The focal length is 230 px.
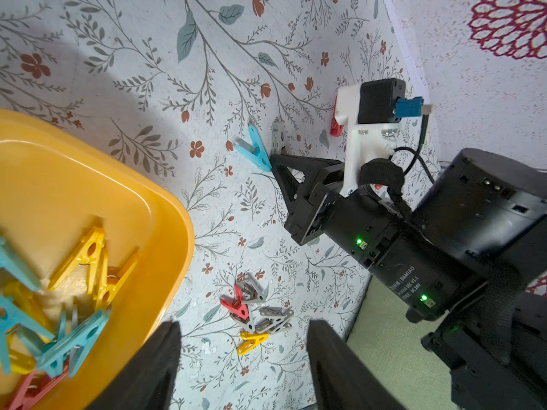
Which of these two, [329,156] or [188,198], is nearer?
[188,198]

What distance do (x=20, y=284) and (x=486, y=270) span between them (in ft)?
1.041

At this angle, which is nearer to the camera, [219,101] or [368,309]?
[219,101]

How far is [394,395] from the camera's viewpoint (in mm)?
532

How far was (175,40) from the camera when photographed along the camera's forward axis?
194mm

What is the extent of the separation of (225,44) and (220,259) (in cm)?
22.5

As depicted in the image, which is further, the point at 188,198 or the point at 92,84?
the point at 188,198

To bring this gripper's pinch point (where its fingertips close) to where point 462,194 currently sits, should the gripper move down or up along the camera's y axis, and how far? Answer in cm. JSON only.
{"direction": "up", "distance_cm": 5.6}

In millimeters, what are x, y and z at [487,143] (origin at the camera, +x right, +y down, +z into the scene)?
(526, -143, 628)

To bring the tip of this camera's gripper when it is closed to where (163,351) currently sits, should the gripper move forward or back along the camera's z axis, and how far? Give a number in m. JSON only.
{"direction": "back", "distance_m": 0.023}

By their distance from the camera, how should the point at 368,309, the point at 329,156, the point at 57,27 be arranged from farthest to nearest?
1. the point at 368,309
2. the point at 329,156
3. the point at 57,27

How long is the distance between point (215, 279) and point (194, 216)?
9.0 centimetres

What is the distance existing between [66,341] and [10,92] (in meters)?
0.182

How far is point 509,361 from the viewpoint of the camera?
148 millimetres

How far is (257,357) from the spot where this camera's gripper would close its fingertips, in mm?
359

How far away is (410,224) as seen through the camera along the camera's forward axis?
188 mm

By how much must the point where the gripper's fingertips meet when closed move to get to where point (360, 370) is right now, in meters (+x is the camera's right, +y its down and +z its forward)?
(0.034, -0.007, -0.028)

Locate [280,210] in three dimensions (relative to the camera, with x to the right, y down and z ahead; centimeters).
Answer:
(0.7, 0.7, 33.6)

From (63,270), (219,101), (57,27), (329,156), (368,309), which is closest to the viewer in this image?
(57,27)

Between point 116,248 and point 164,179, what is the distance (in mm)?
74

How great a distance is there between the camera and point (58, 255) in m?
0.170

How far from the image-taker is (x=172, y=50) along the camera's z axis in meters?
0.194

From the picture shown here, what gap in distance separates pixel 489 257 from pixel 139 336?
24.8 centimetres

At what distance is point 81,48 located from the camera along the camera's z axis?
153 millimetres

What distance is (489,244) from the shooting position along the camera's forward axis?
0.148 meters

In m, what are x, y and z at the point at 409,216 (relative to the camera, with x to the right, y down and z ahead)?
(0.104, 0.008, 0.190)

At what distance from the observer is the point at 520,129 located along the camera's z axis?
549 millimetres
